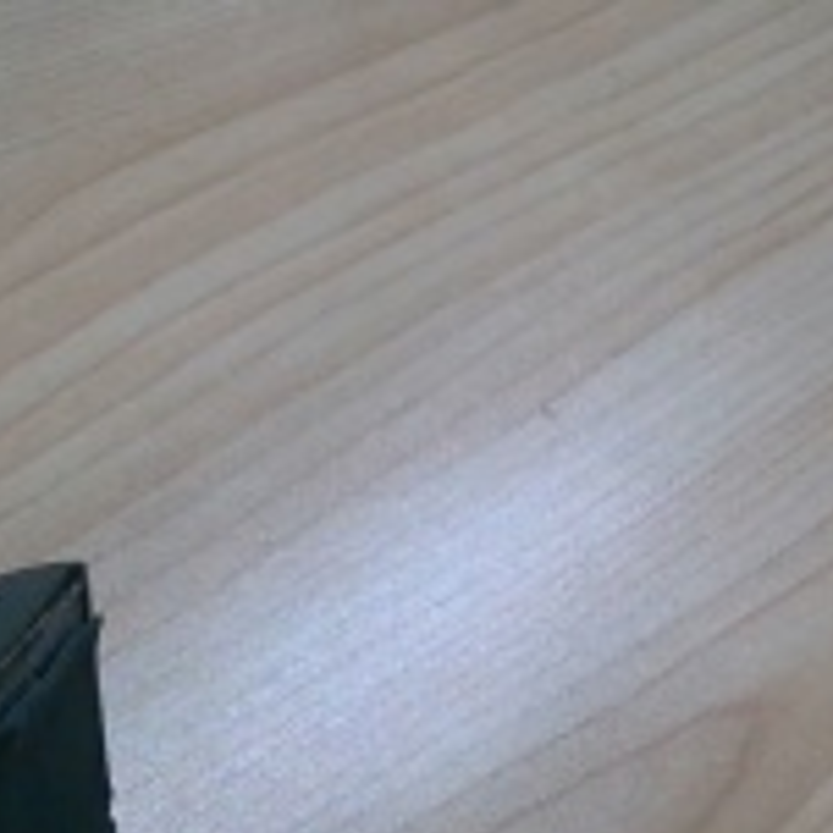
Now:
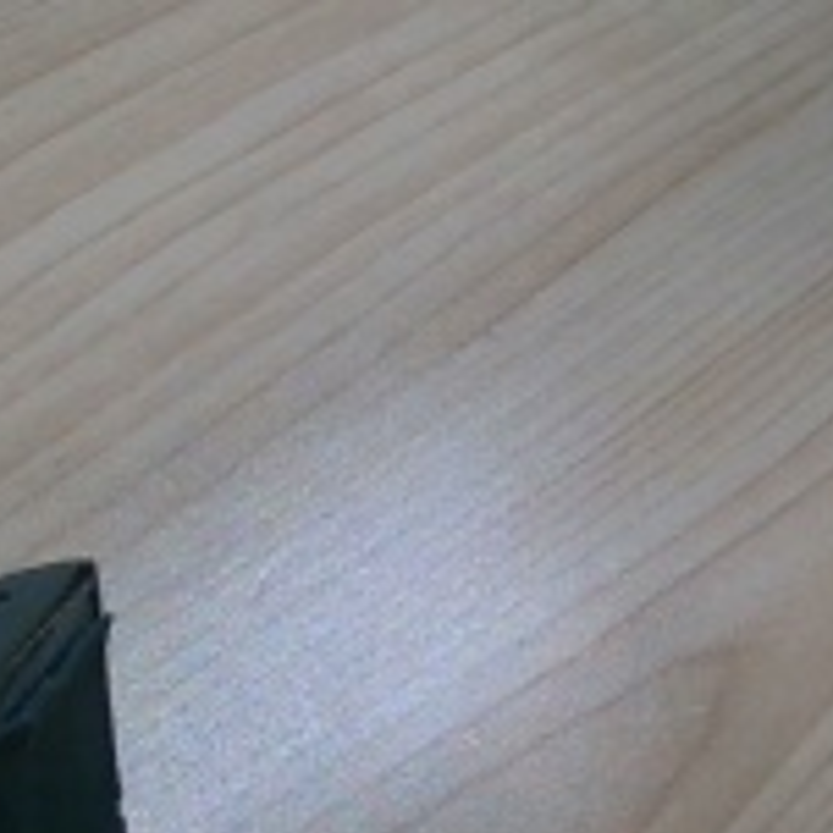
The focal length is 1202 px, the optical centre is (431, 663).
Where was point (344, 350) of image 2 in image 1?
[418, 418]
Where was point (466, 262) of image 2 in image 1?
[526, 345]
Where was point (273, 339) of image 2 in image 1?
[354, 404]
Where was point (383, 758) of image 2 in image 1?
[449, 784]
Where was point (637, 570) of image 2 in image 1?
[675, 629]
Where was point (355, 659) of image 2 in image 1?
[425, 695]
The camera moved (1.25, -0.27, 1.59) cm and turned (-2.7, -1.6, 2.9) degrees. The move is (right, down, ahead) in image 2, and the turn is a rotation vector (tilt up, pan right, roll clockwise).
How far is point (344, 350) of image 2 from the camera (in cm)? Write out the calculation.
In image 1: (418, 418)
Lens distortion: small
With the camera's turn undone = (418, 418) rotated by (2.7, 1.6, -2.9) degrees = (438, 359)
Disparity in x = 438 - 344 = 94 px
Pixels from centre = 438 - 431 = 7 px
Depth = (focal length × move right - pixels from centre × move ahead) / disparity = (1202 × 1.25 - 7 × 1.59) / 94 = (1502.5 - 11.13) / 94 = 1491.37 / 94 = 15.9 cm
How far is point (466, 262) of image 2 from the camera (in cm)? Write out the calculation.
In image 1: (526, 345)
Lens distortion: small
With the camera's turn undone = (526, 345) rotated by (2.7, 1.6, -2.9) degrees = (543, 277)
Disparity in x = 543 - 466 = 77 px
Pixels from centre = 543 - 431 = 112 px
Depth = (focal length × move right - pixels from centre × move ahead) / disparity = (1202 × 1.25 - 112 × 1.59) / 77 = (1502.5 - 178.08) / 77 = 1324.42 / 77 = 17.2 cm
